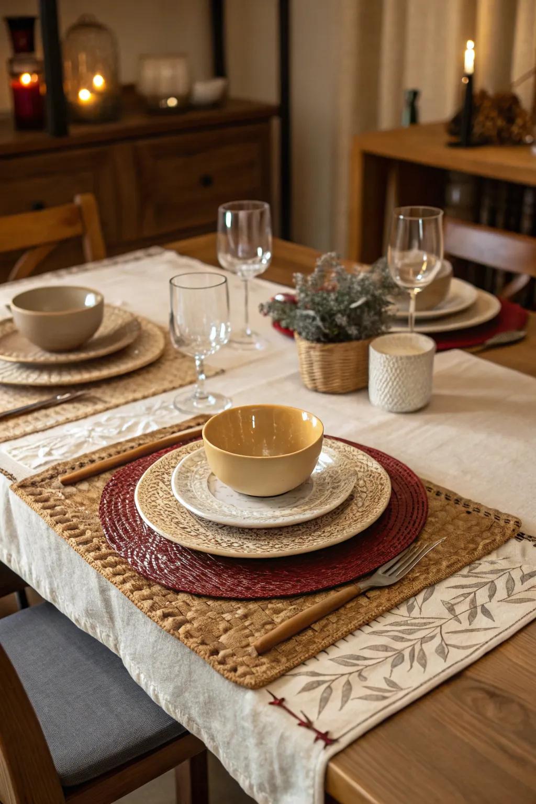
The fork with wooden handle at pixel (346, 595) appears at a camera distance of 122cm.
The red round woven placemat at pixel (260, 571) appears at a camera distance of 127cm.
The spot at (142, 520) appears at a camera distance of 136cm.
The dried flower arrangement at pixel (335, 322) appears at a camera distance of 165cm.
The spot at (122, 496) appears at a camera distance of 140cm.
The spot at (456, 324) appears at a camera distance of 186cm.
